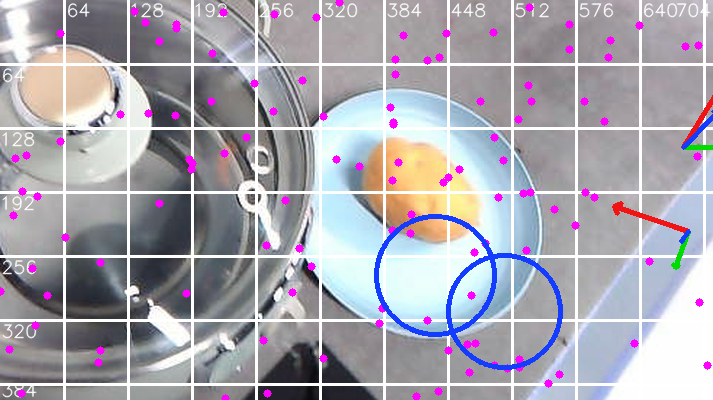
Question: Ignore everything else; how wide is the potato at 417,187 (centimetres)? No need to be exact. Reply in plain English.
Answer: roughly 6 cm

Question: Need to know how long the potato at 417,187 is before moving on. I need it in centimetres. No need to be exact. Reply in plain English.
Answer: 9 cm.

